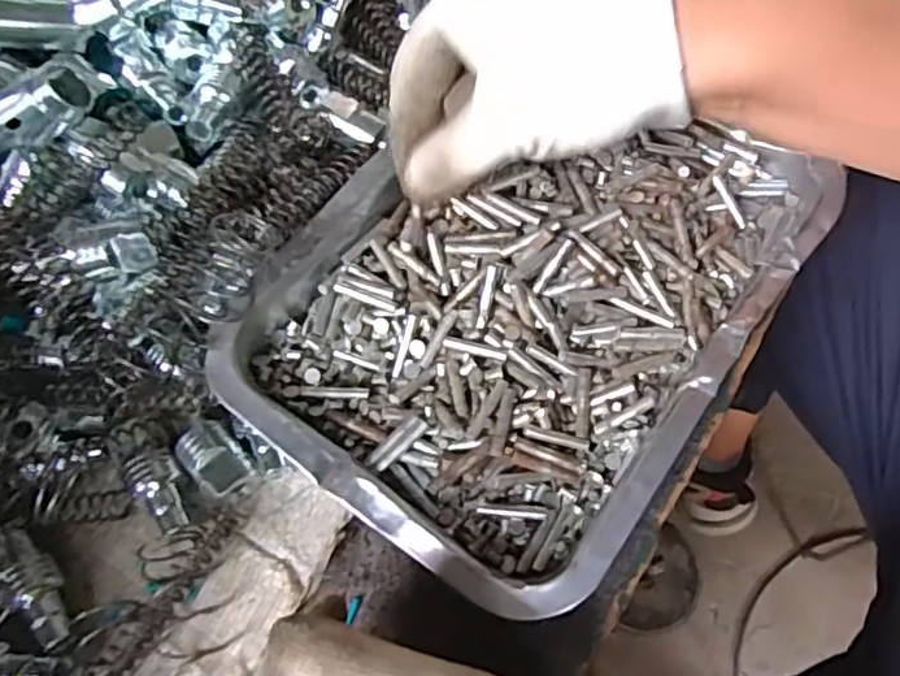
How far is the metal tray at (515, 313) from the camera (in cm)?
31.2
